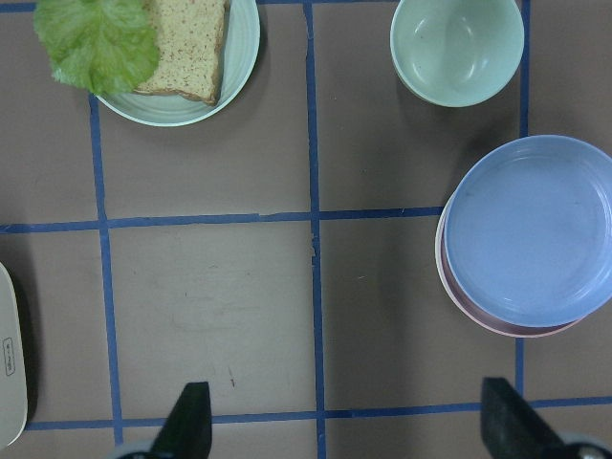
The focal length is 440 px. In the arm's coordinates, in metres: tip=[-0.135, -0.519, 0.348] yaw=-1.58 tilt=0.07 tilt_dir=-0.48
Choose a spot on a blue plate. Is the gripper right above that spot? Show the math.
Blue plate: at (528, 231)
Going straight down, the gripper lands at: (312, 266)
Gap right in the picture ≈ 0.249 m
Gap up in the picture ≈ 0.034 m
Picture right, in the arm's axes = (cos(yaw), sin(yaw)) = (cos(-1.58), sin(-1.58)) = (-0.009, -1.000)
Picture up, in the arm's axes = (-sin(yaw), cos(yaw)) = (1.000, -0.009)
Move = gap right * picture right + gap up * picture up = 0.249 * (-0.009, -1.000) + 0.034 * (1.000, -0.009) = (0.032, -0.249) m
Goal = tip + move = (-0.135, -0.519) + (0.032, -0.249) = (-0.103, -0.768) m
Length of the move = sqrt(0.032^2 + (-0.249)^2) = 0.251 m
Lined up (within 0.02 m)? 0.251 >= 0.02, so no
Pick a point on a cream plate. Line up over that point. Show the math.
Cream plate: at (154, 110)
Going straight down, the gripper lands at: (312, 266)
Gap right in the picture ≈ -0.167 m
Gap up in the picture ≈ 0.177 m
Picture right, in the arm's axes = (cos(yaw), sin(yaw)) = (cos(-1.58), sin(-1.58)) = (-0.009, -1.000)
Picture up, in the arm's axes = (-sin(yaw), cos(yaw)) = (1.000, -0.009)
Move = gap right * picture right + gap up * picture up = -0.167 * (-0.009, -1.000) + 0.177 * (1.000, -0.009) = (0.179, 0.165) m
Goal = tip + move = (-0.135, -0.519) + (0.179, 0.165) = (0.044, -0.354) m
Length of the move = sqrt(0.179^2 + 0.165^2) = 0.243 m
Lined up already (within 0.02 m)? 0.243 >= 0.02, so no
